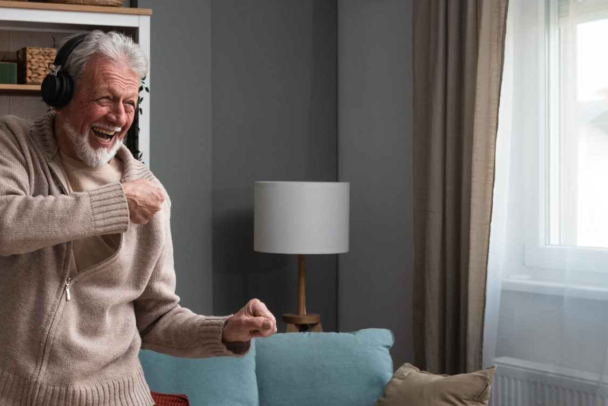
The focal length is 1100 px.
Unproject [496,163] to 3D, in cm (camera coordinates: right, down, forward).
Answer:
(66, -13, 387)

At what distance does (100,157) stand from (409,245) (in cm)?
262

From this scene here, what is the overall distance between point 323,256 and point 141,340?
2.86 m

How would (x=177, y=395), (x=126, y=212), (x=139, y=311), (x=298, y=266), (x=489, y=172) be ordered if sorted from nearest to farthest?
(x=126, y=212)
(x=139, y=311)
(x=177, y=395)
(x=489, y=172)
(x=298, y=266)

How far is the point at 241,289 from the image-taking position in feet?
15.6

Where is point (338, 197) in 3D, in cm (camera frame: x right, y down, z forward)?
(13, -2, 434)

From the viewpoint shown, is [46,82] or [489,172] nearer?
[46,82]

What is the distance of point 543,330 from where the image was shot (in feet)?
12.3

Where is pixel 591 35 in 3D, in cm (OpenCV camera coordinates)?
(90, -53, 362)

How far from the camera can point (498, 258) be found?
12.7ft

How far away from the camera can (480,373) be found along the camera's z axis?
9.87ft

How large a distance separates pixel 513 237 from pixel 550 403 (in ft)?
1.90

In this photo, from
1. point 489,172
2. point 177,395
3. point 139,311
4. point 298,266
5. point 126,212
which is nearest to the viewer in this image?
point 126,212

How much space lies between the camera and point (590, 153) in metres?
3.61

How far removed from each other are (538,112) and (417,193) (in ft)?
2.03

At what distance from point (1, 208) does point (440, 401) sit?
5.00 feet

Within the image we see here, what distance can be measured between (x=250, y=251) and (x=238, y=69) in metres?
0.79

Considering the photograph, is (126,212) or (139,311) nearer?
(126,212)

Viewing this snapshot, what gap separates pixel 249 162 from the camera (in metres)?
4.82

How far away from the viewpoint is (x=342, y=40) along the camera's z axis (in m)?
5.00

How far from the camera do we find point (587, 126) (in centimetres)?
362

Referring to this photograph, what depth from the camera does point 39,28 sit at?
13.9 ft
